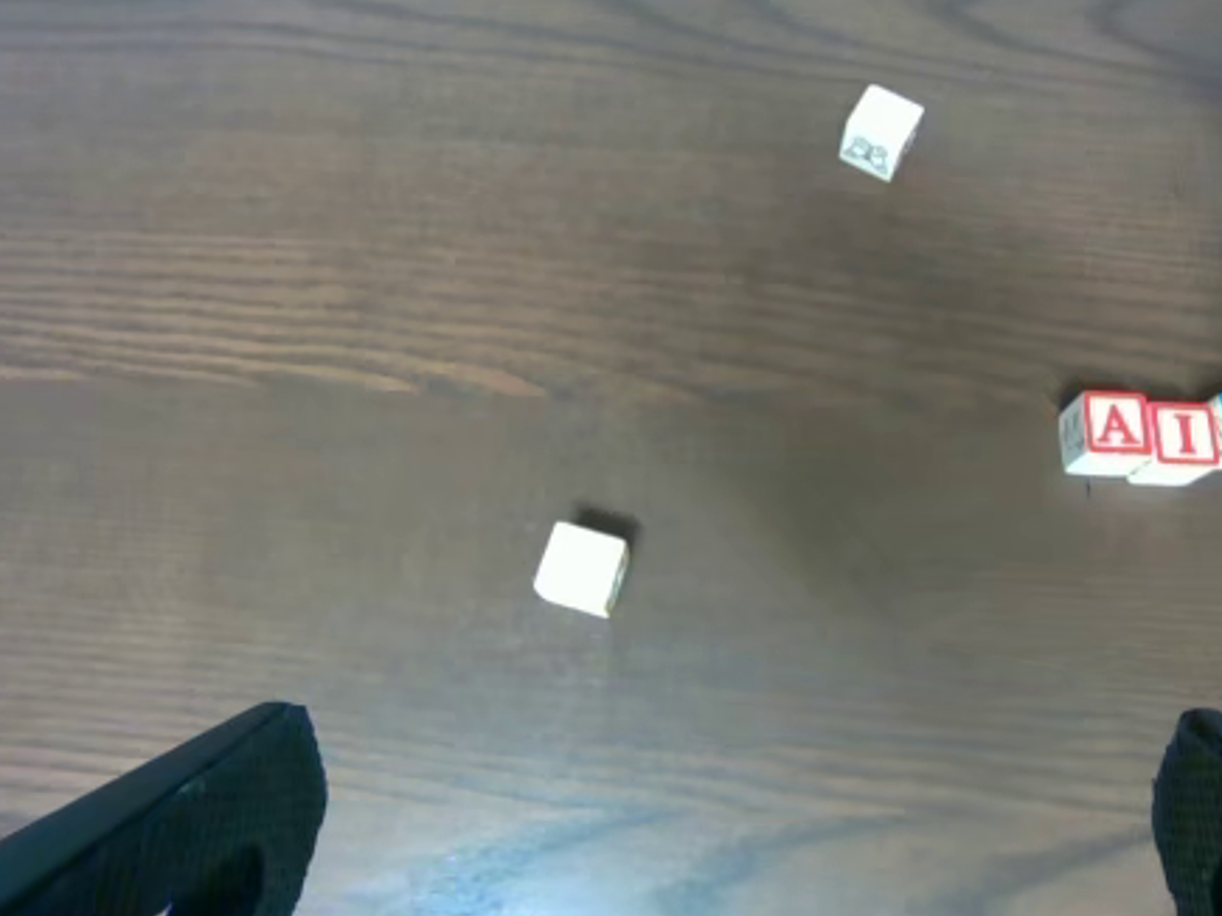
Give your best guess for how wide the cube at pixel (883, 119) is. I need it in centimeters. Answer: 3.4
